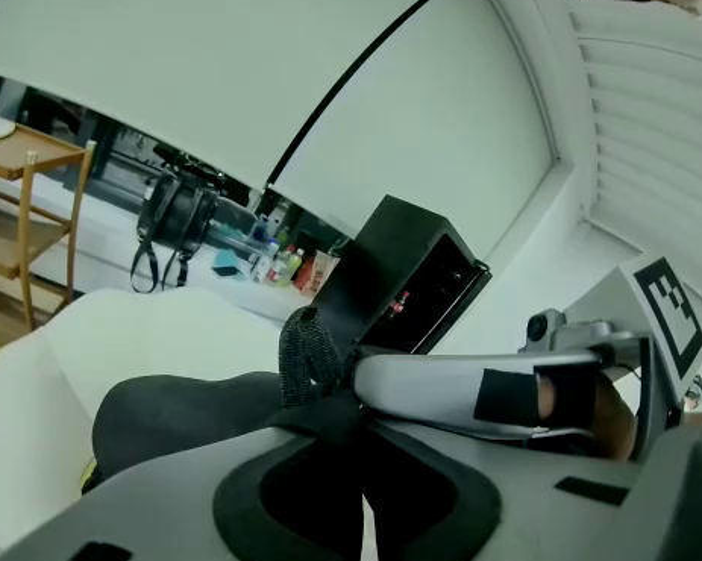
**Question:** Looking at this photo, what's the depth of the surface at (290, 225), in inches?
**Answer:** Around 55.1 inches

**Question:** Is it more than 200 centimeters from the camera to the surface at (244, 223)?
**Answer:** Nope

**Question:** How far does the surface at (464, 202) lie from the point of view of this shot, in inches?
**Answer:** Around 54.9 inches

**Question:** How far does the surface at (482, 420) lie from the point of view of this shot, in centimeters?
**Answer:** Around 7.3 centimeters

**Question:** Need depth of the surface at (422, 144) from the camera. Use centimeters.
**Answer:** Around 108.0 centimeters

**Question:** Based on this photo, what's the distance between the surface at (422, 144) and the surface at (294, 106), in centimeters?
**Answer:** Around 65.0 centimeters

